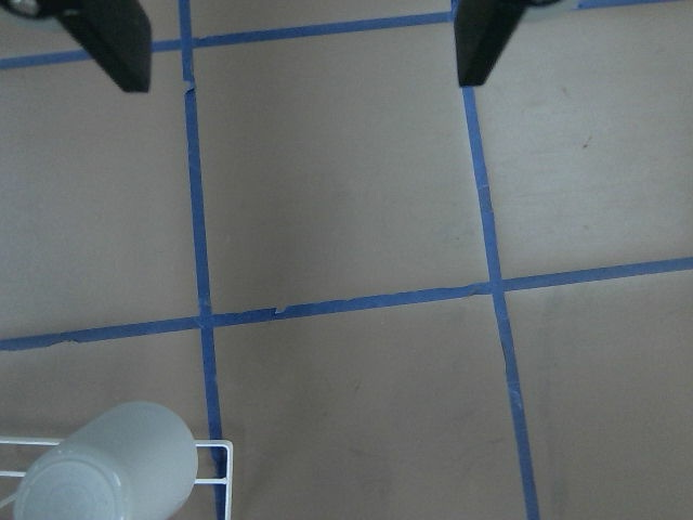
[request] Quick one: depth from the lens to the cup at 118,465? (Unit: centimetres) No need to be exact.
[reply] 24 cm
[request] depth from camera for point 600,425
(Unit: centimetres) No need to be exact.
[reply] 40 cm
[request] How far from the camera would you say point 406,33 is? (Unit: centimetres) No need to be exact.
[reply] 45 cm
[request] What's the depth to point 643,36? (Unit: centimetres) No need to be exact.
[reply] 45 cm
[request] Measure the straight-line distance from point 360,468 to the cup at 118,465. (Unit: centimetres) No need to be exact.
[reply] 20 cm
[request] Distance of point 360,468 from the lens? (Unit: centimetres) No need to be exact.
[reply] 39 cm
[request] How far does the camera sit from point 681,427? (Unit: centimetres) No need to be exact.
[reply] 40 cm
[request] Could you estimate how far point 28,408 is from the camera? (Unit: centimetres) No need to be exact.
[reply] 39 cm
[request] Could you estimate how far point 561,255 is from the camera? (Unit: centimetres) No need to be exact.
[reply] 42 cm
